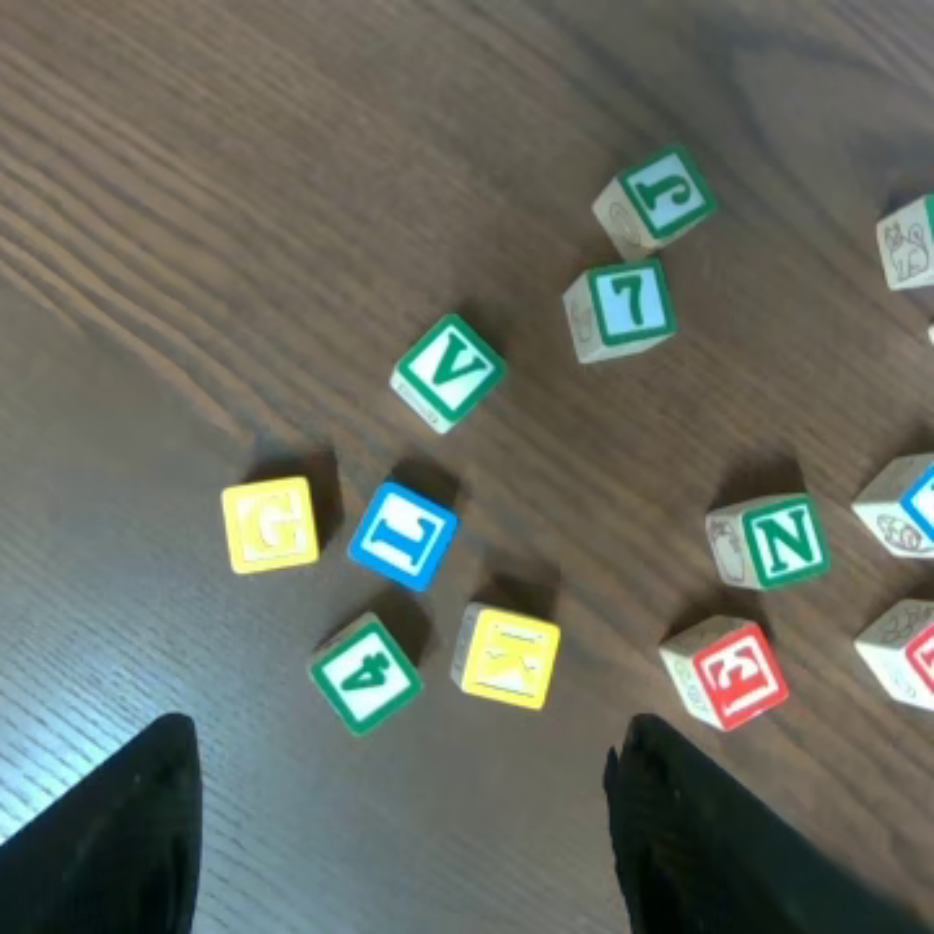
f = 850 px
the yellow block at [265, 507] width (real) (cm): 3.0
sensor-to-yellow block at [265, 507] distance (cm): 29.3
